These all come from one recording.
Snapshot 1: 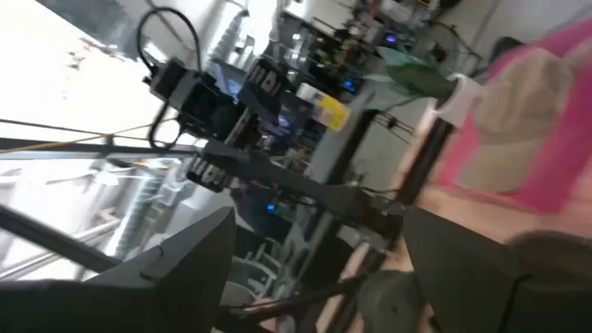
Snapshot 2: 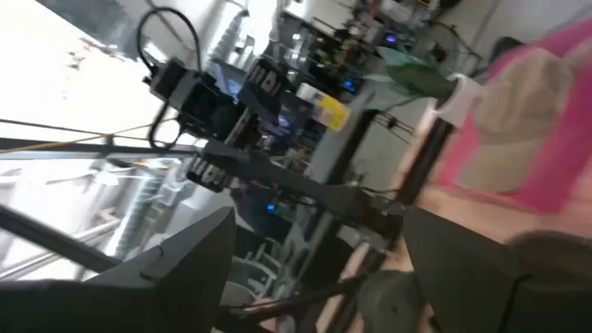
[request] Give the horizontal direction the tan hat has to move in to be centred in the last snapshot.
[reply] Left
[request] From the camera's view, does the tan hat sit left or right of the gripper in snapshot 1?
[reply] Right
